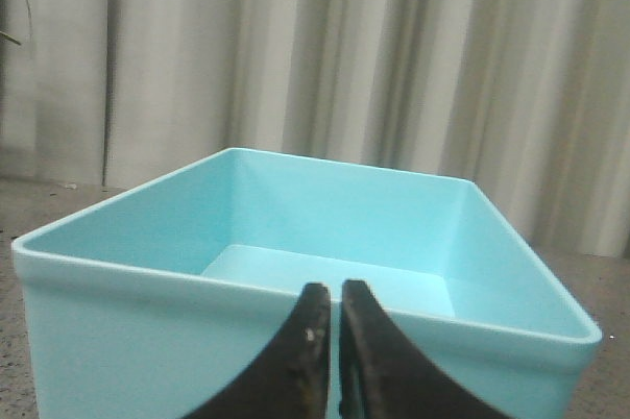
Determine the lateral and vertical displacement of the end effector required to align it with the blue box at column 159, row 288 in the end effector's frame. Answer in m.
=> Left 0.069 meters, down 0.035 meters.
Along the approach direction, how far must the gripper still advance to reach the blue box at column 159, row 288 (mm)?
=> ~85 millimeters.
